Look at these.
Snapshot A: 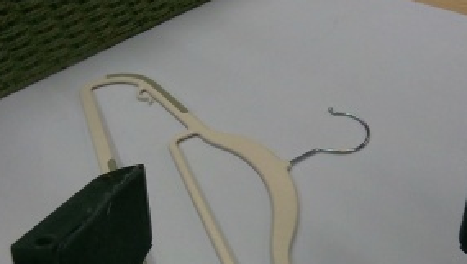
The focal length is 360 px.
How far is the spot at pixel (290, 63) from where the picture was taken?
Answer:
14.5 in.
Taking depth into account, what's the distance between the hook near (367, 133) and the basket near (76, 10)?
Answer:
12.9 in.
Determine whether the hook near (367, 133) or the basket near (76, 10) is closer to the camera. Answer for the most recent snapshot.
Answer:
The hook.
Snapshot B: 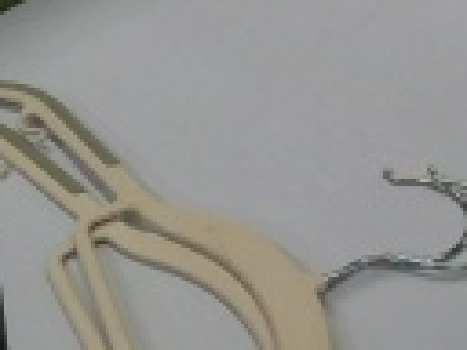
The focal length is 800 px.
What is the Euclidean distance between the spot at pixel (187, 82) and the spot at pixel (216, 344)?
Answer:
6.4 in.
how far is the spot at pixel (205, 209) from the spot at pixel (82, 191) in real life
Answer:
2.2 in.
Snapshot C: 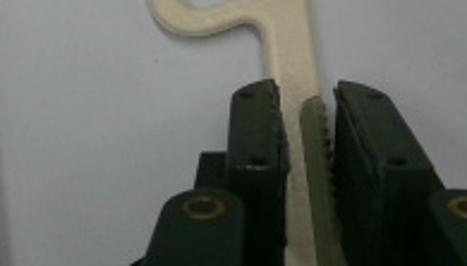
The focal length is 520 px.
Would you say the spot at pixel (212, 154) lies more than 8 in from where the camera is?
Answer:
No.
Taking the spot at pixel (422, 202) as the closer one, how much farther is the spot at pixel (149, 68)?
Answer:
1.2 in.
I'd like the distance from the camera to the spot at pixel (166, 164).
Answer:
3.7 in.
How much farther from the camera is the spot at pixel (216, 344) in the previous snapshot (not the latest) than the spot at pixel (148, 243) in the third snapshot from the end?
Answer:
7.1 in.
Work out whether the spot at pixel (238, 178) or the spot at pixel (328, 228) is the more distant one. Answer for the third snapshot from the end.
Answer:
The spot at pixel (238, 178).
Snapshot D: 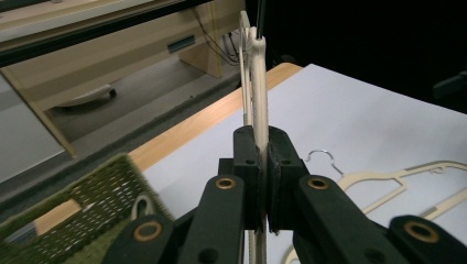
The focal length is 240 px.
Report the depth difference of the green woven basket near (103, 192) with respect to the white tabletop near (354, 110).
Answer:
-8.3 in.
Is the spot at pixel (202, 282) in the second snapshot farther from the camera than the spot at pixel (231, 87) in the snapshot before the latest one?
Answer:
Yes.
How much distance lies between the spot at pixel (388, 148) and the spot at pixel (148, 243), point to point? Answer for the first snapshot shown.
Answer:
8.8 in.
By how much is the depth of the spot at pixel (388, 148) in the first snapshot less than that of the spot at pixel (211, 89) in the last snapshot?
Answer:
61.3 in.
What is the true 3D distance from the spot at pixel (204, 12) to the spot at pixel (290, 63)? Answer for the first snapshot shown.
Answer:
6.8 in.
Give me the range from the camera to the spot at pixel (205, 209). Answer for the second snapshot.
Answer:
12.8 in.
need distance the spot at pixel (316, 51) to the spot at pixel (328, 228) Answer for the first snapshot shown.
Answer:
8.5 in.
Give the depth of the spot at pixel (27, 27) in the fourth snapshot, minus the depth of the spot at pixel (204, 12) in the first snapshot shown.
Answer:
20.5 in.
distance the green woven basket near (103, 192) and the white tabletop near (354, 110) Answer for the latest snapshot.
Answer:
21.8 in.
